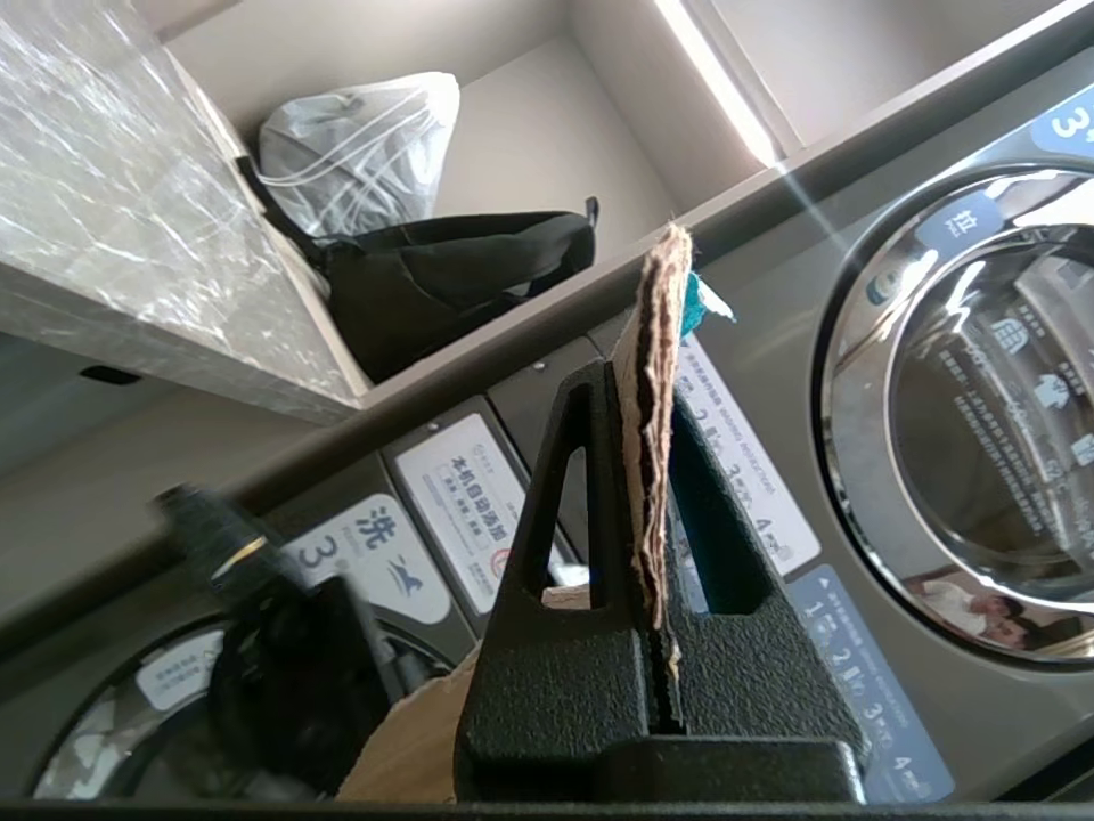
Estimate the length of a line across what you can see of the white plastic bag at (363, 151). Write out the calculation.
Real span ≈ 19.7 cm
Endpoints: (351, 87), (378, 228)
Apparent span = √((378 - 351)² + (228 - 87)²) = 144 px
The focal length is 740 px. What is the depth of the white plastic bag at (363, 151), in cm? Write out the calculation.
Distance from the camera = focal length × real span / apparent span = 740 × 19.7 / 144 = 101.2 cm
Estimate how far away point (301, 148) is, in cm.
100.3
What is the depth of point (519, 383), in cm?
79.1
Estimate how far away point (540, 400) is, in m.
0.771
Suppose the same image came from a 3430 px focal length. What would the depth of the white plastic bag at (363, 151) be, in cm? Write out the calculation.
Distance from the camera = focal length × real span / apparent span = 3430 × 19.7 / 144 = 469.2 cm
